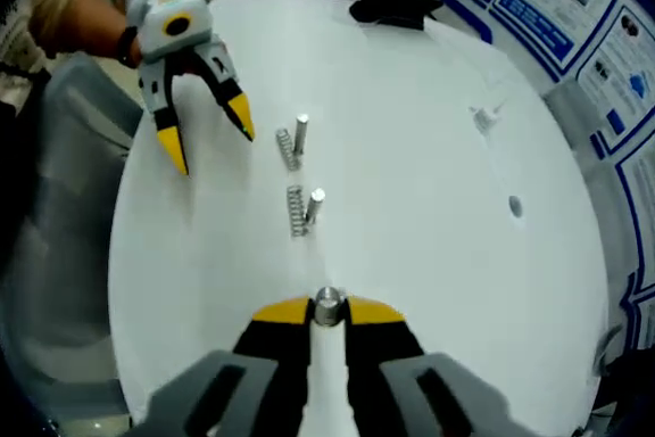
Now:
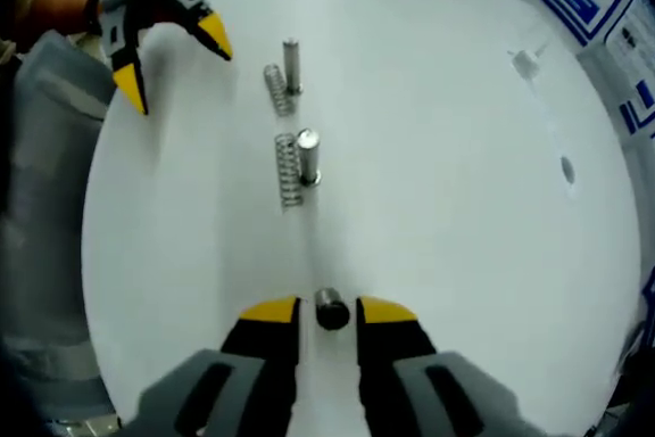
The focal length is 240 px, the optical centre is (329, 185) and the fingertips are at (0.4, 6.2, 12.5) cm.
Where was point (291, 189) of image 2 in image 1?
[299, 224]
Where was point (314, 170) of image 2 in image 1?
[318, 213]
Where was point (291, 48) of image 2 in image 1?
[302, 124]
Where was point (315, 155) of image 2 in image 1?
[321, 204]
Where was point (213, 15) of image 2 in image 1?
[241, 95]
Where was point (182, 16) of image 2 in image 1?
[213, 86]
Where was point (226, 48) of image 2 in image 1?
[250, 130]
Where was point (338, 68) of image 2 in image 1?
[331, 133]
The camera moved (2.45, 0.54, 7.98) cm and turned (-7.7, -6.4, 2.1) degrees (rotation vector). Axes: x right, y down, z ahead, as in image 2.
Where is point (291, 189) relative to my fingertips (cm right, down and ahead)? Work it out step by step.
Match in image 1: (299, 224)
Lens distortion: small
Without the rotation = (299, 224) rotated by (7.7, 6.4, -2.1) degrees = (327, 192)
Parallax in x = 327 − 291 = 36 px
Pixels from centre = 327 − 329 = -2 px
Depth = (focal length × move right − pixels from centre × move ahead) ÷ parallax = (240 × 2.45 − (-2) × 7.98) ÷ 36 = (588 − (-15.96)) ÷ 36 = 603.96 ÷ 36 = 16.8 cm
Right of the camera = (x − centre x) × depth ÷ focal length = (291 − 329) × 16.8 ÷ 240 = -2.7 cm
Down from the camera = (y − centre y) × depth ÷ focal length = (189 − 185) × 16.8 ÷ 240 = 0.3 cm
Offset = (right, down, depth) − fingertips = (-2.7, 0.3, 16.8) − (0.4, 6.2, 12.5) = (-3.1, -5.9, 4.3) cm
Would the fingertips close on that exact spot? no
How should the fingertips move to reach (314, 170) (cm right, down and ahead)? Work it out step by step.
Match in image 1: (318, 213)
Lens distortion: small
Without the rotation = (318, 213) rotated by (7.7, 6.4, -2.1) degrees = (345, 180)
Parallax in x = 345 − 314 = 31 px
Pixels from centre = 345 − 329 = 16 px
Depth = (focal length × move right − pixels from centre × move ahead) ÷ parallax = (240 × 2.45 − 16 × 7.98) ÷ 31 = (588 − 127.68) ÷ 31 = 460.32 ÷ 31 = 14.8 cm
Right of the camera = (x − centre x) × depth ÷ focal length = (314 − 329) × 14.8 ÷ 240 = -0.9 cm
Down from the camera = (y − centre y) × depth ÷ focal length = (170 − 185) × 14.8 ÷ 240 = -0.9 cm
Offset = (right, down, depth) − fingertips = (-0.9, -0.9, 14.8) − (0.4, 6.2, 12.5) = (-1.3, -7.1, 2.3) cm
Would the fingertips close on that exact spot? no
